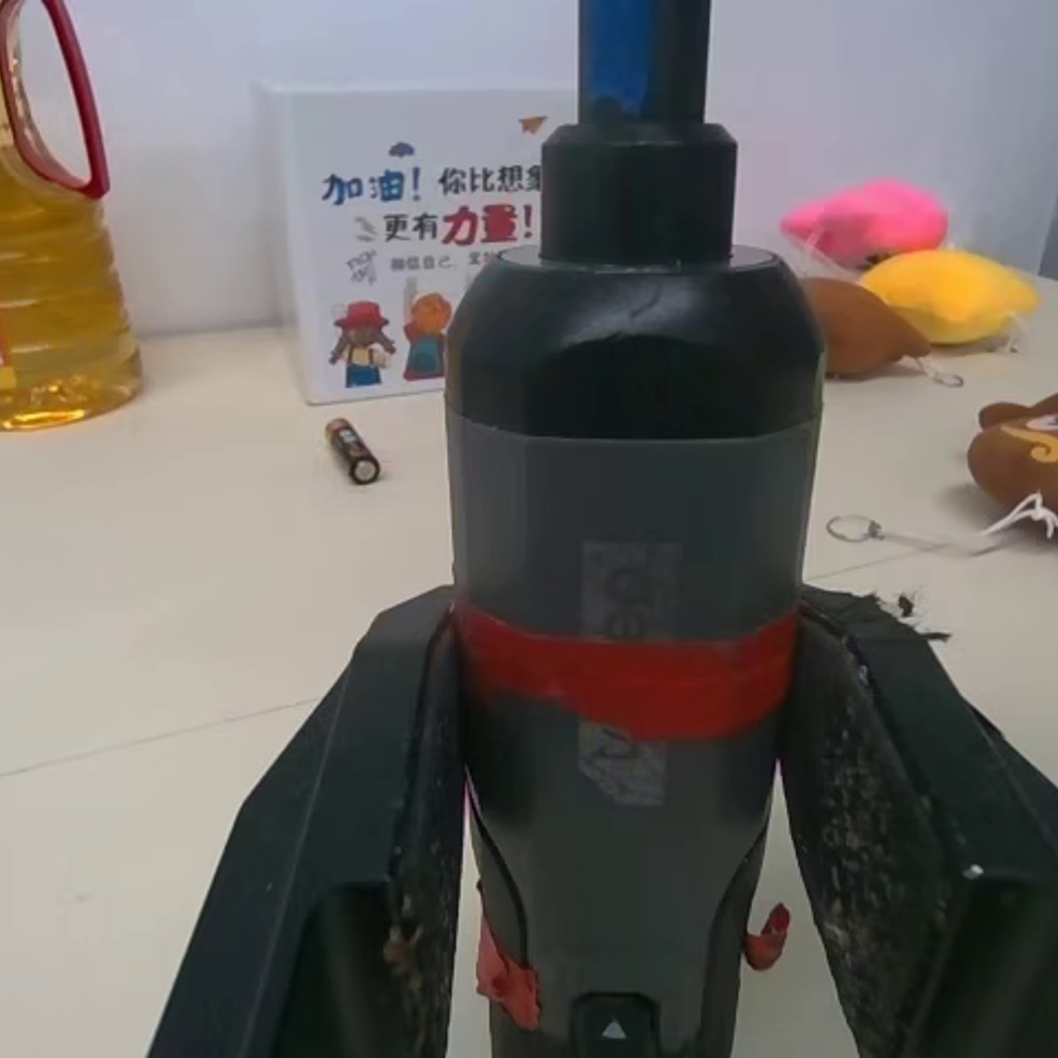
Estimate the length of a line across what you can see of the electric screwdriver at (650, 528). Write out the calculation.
Actual size ≈ 3.2 cm
Edges: (452, 528), (807, 528)
Size in the image = 807 - 452 = 355 px
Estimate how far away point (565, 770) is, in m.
0.080
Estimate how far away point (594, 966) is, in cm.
9.0
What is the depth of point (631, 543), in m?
0.071
